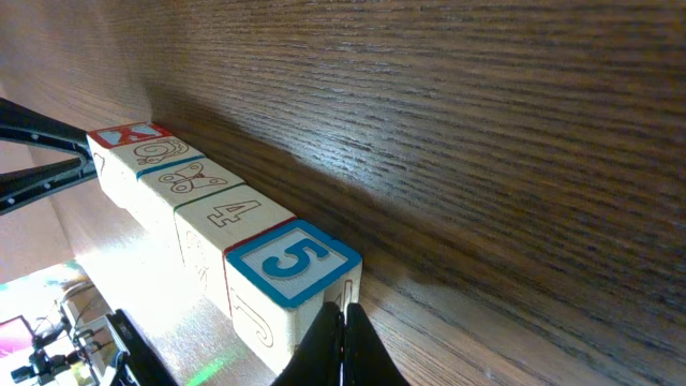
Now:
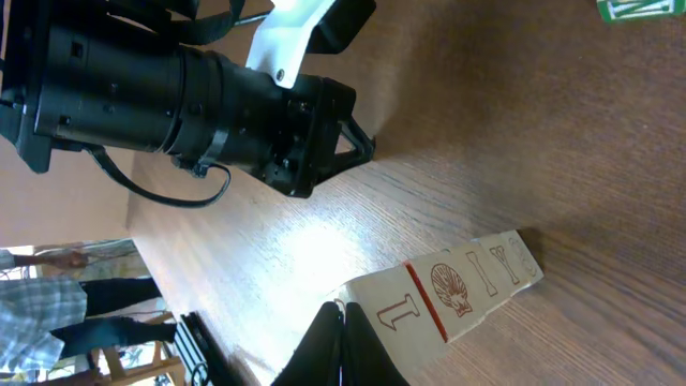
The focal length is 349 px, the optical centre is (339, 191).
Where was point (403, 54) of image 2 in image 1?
out of view
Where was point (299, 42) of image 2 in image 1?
out of view
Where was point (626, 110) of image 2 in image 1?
out of view
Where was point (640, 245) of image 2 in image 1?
[212, 104]
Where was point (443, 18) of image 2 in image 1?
out of view
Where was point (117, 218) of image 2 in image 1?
[58, 242]
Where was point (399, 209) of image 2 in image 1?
hidden
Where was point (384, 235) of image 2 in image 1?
hidden
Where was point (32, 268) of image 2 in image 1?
[65, 306]
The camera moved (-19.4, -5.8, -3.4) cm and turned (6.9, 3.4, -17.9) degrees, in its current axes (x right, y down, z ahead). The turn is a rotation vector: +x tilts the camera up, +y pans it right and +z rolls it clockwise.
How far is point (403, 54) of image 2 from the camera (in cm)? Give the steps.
Match in image 1: out of view, so can't triangulate
Depth ≈ 25.9 cm
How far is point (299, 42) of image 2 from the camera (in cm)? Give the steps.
Match in image 1: out of view, so can't triangulate
Depth ≈ 18.4 cm
